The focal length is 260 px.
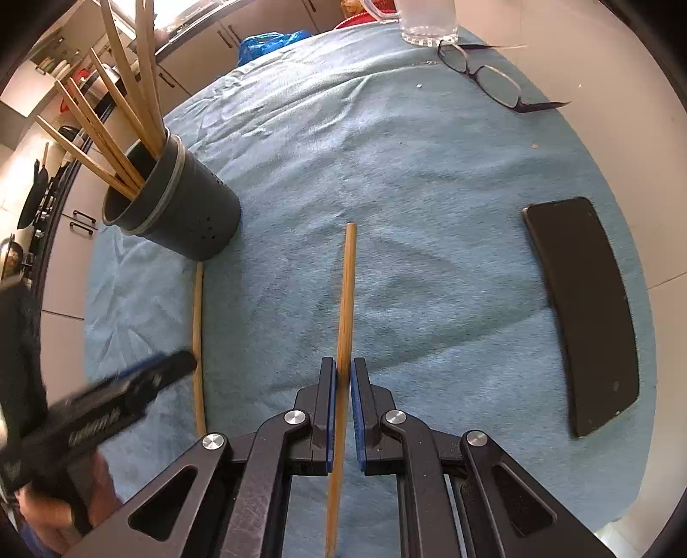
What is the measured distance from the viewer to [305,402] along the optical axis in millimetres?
88

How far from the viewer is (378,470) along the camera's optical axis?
6.2 cm

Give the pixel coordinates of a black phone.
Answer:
(584, 316)

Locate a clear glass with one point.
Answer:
(424, 22)

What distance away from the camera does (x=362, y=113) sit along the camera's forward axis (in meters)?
0.20

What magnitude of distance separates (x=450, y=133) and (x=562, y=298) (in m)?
0.15

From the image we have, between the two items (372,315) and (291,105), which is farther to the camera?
(291,105)

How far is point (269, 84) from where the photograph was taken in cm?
26.0

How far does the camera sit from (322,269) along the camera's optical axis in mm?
180

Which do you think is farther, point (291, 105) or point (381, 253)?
point (291, 105)

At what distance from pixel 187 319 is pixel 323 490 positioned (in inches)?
7.10

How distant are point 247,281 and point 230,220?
0.183ft

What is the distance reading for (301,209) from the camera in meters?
0.20

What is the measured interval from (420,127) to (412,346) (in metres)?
0.18

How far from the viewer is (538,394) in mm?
122

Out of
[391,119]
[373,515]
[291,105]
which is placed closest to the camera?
[373,515]

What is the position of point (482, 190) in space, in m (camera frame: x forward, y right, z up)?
(0.158, 0.103, 0.076)

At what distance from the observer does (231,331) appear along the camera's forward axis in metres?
0.19

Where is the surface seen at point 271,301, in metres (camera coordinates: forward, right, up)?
(0.187, -0.049, -0.003)
